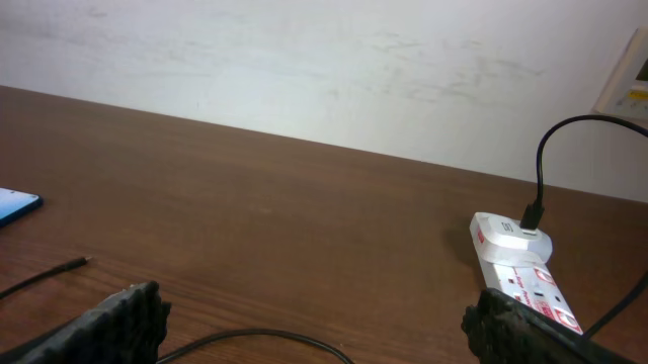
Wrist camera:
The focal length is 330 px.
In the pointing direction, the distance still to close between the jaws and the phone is 25.1 cm.
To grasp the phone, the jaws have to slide left.
